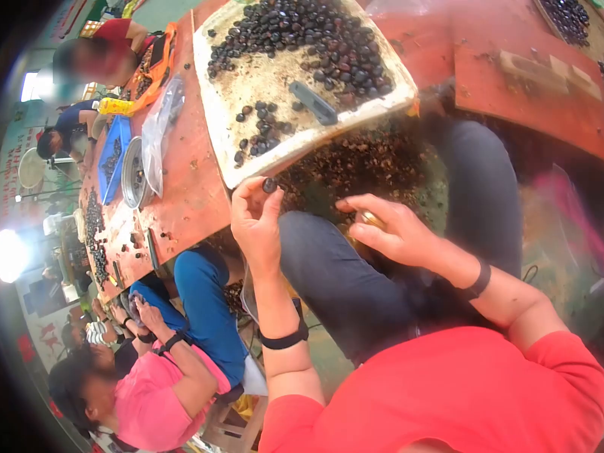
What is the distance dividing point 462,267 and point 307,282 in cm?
27.3

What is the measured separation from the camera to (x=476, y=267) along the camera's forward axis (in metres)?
0.246

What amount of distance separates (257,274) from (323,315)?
0.187 metres

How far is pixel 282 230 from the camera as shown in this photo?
446 mm

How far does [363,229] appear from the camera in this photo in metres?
0.264

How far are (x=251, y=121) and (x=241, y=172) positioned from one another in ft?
0.402

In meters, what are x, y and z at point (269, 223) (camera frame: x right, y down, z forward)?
(-0.043, -0.005, 0.307)

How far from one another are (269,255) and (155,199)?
0.572 meters

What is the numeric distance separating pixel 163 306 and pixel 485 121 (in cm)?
138.0

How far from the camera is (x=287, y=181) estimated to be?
2.905ft

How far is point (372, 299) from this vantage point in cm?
39.7

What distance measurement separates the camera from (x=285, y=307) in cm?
34.5

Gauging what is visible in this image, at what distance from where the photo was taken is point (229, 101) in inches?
19.64

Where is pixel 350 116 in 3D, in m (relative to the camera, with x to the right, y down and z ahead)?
(0.083, -0.202, 0.385)

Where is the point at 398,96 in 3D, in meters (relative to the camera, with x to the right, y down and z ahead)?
(0.162, -0.235, 0.340)

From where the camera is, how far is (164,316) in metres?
0.672

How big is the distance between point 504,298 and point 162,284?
1309mm

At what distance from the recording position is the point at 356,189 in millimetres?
779
